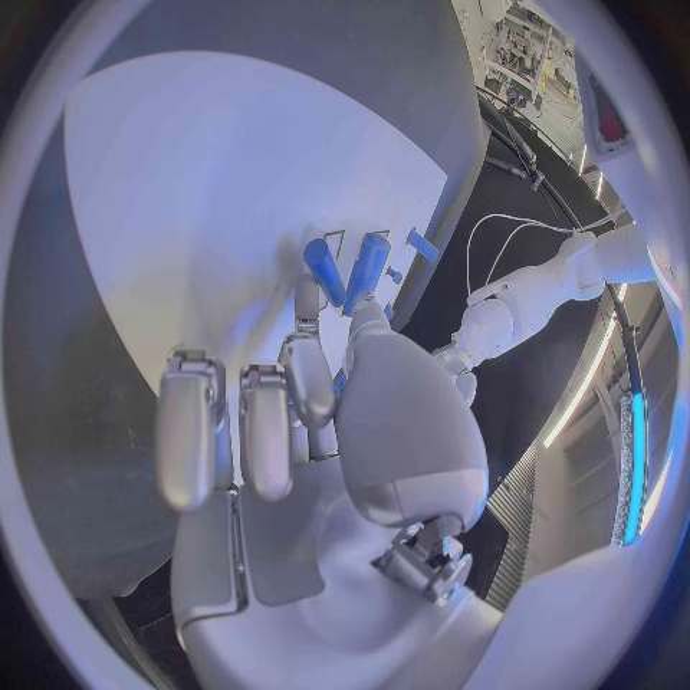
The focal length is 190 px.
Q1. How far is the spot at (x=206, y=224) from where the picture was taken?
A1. 6.5 centimetres

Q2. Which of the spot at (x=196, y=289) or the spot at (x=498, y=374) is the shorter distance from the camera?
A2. the spot at (x=196, y=289)

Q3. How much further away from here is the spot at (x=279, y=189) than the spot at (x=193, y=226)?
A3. 2.2 centimetres

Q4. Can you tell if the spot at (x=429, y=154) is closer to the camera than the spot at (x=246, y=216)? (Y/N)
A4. N

